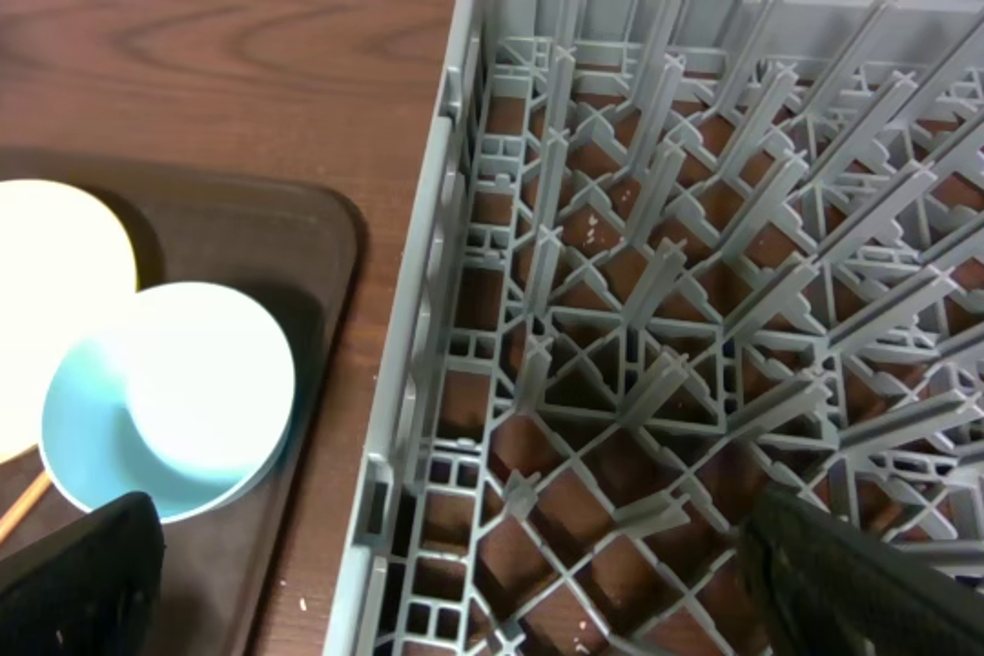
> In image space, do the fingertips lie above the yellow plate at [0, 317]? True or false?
False.
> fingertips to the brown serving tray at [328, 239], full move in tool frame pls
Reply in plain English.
Measured from the fingertips in gripper coordinates, the brown serving tray at [328, 239] lies 71 millimetres left, 32 millimetres down and 281 millimetres forward.
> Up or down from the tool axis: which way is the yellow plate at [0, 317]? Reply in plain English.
In gripper coordinates, the vertical direction toward the yellow plate at [0, 317] is down.
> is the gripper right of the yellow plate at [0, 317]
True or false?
True
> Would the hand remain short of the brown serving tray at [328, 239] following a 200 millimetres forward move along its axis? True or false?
True
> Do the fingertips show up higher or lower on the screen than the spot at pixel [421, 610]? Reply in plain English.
In the photo, the fingertips appear higher than the spot at pixel [421, 610].
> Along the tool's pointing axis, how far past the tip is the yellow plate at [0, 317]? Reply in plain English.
Counting only the direction the gripper points, the yellow plate at [0, 317] is ahead of the jaw tips by 250 millimetres.
